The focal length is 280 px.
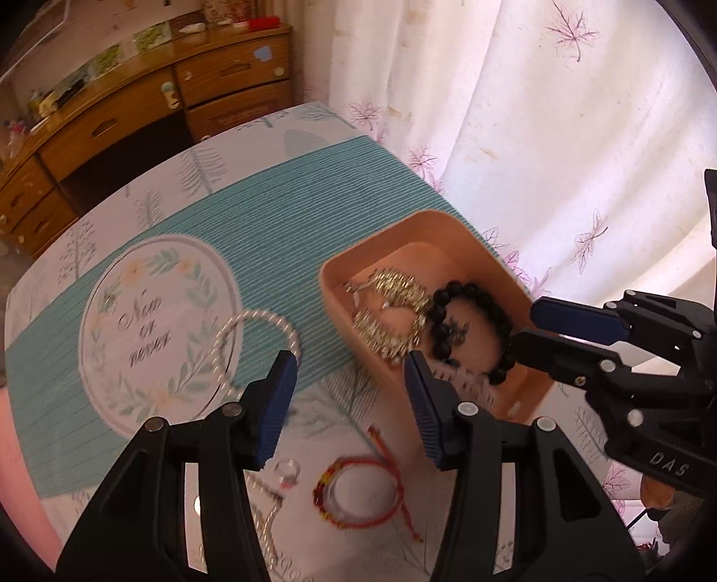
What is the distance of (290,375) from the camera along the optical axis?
0.347 feet

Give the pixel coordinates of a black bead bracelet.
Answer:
[475, 291]

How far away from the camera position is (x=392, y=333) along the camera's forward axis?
210mm

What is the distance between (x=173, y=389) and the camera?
178mm

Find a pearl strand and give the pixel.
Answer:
[251,327]

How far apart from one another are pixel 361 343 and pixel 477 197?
302 millimetres

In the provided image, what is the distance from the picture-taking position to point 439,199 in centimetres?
29.1

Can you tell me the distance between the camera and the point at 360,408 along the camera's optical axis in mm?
187

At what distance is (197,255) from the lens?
0.773 ft

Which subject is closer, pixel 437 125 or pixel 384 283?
pixel 384 283

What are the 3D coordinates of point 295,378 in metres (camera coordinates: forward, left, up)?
(0.113, 0.025, -0.042)

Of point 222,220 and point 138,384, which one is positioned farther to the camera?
point 222,220

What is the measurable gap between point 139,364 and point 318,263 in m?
0.192

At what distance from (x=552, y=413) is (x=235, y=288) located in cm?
31.6

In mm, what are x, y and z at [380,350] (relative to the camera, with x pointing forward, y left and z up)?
(199, -21, -51)

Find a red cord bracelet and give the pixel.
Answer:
(359, 497)

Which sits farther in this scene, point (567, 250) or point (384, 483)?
point (567, 250)

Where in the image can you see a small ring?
[287,470]

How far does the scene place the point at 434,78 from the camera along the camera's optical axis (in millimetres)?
342

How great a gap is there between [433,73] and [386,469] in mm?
509

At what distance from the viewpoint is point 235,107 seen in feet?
2.173

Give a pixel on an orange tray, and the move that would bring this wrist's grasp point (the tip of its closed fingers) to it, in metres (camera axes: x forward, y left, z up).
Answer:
[381, 255], offset (0.107, -0.026, 0.057)
